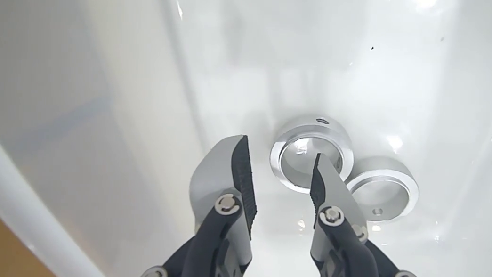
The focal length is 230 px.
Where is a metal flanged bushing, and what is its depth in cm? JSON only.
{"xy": [306, 137], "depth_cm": 12.5}
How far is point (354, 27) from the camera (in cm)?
10.6
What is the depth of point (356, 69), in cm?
11.6
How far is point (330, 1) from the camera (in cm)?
10.1
